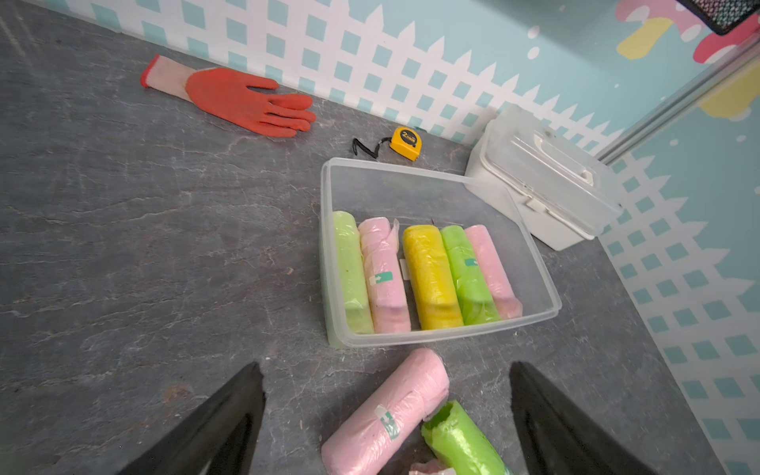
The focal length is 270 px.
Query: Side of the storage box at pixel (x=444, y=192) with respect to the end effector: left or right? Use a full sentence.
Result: To center on the storage box at pixel (x=444, y=192), the arm must translate right.
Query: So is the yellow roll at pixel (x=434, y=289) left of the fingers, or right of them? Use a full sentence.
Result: To line up with the yellow roll at pixel (x=434, y=289), the gripper must shift right.
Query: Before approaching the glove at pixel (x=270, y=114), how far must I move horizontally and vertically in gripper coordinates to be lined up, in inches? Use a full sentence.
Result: In the gripper frame, pointing the fingers straight at the glove at pixel (x=270, y=114) calls for a shift of 7.0 inches left and 2.0 inches up.
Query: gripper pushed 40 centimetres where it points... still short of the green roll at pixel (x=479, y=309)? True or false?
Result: false
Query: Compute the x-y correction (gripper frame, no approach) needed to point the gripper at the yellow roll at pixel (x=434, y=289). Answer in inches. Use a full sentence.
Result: To line the gripper up with the yellow roll at pixel (x=434, y=289) in its own frame, it should move 2.5 inches right and 4.8 inches down.
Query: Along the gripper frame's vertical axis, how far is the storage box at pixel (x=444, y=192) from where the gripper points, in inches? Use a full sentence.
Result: In the end effector's frame, the vertical correction needed to align with the storage box at pixel (x=444, y=192) is 1.8 inches down.
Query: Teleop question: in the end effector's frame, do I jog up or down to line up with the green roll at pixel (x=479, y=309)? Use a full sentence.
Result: In the end effector's frame, pointing straight at the green roll at pixel (x=479, y=309) requires the gripper to move down.
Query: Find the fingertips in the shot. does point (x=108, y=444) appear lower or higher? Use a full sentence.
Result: Point (x=108, y=444) is lower in the shot.
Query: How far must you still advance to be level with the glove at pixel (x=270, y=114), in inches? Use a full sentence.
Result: Counting only the direction the gripper points, the glove at pixel (x=270, y=114) is ahead of the jaw tips by 15.2 inches.
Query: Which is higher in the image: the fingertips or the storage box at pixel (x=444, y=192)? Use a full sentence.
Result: The storage box at pixel (x=444, y=192) is higher in the image.
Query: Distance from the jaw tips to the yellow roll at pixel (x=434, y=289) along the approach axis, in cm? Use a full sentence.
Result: The gripper's remaining advance to be level with the yellow roll at pixel (x=434, y=289) is 19.9 centimetres.
